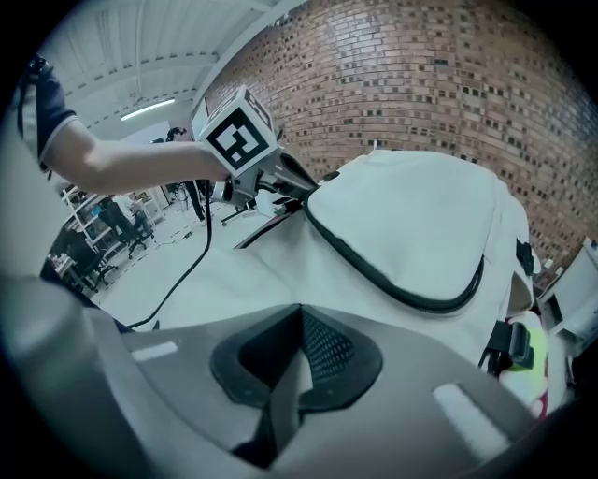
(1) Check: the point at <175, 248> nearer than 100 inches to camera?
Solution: yes
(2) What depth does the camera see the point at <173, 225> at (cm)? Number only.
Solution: 204.8
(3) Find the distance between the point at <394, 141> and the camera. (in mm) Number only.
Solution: 851
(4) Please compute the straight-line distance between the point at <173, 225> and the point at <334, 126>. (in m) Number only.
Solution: 2.941
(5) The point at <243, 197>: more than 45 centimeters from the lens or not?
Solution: no
